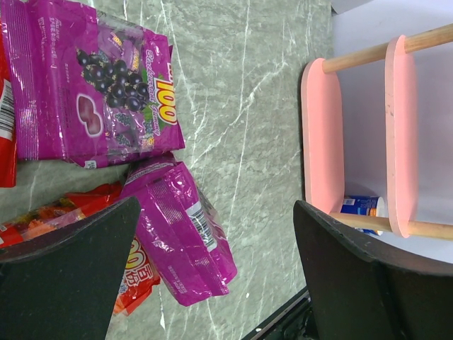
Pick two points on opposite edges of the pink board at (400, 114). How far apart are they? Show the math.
True size ≈ 37.0 cm
Edge pixels: (399, 37), (403, 236)
Size in the image = √((403 − 399)² + (236 − 37)²) = 199 px
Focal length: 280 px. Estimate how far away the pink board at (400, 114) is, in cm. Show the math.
Depth = focal length × true size ÷ size in the image = 280 × 37.0 ÷ 199 = 52.1 cm
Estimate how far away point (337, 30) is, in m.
0.774
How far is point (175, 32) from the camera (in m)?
0.394
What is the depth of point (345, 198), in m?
0.758
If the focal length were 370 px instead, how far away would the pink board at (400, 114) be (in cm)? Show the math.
Depth = focal length × true size ÷ size in the image = 370 × 37.0 ÷ 199 = 68.8 cm
